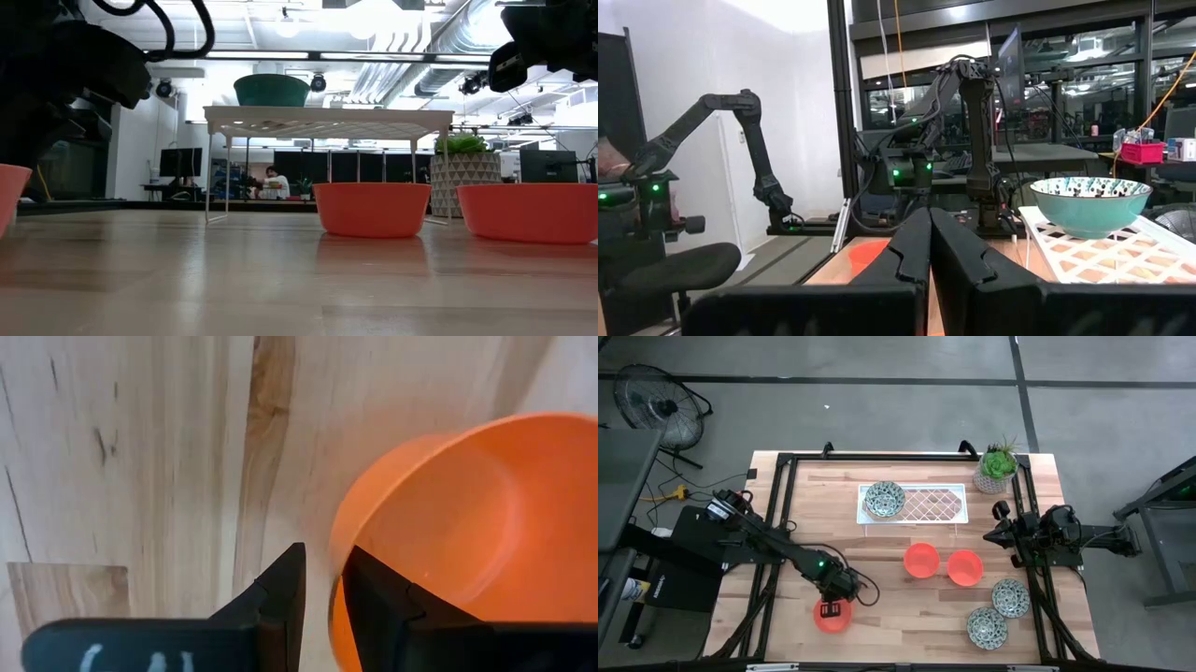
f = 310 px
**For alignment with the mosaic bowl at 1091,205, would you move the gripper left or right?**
Right, judging by the image.

